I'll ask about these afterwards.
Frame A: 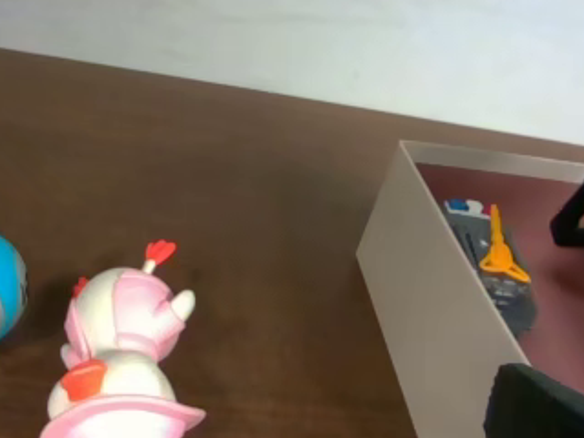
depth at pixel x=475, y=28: 0.608 m
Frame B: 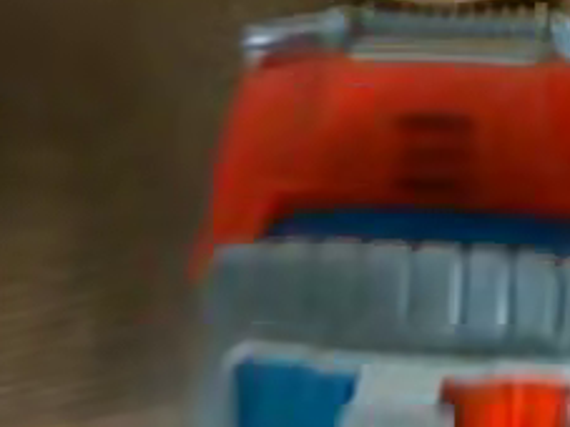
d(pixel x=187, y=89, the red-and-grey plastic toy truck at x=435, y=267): 0.082 m
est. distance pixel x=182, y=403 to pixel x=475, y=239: 0.097 m
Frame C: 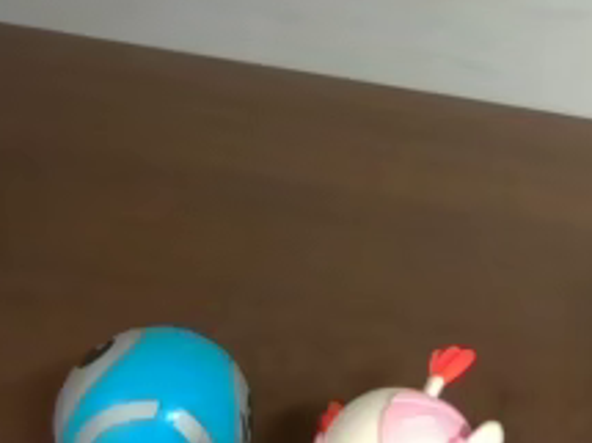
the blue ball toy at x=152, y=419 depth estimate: 0.281 m
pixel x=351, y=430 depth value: 0.283 m
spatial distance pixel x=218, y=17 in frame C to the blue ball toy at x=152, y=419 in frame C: 0.414 m
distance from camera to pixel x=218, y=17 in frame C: 0.645 m
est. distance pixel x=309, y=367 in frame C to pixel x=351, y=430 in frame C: 0.096 m
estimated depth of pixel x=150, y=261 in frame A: 0.309 m
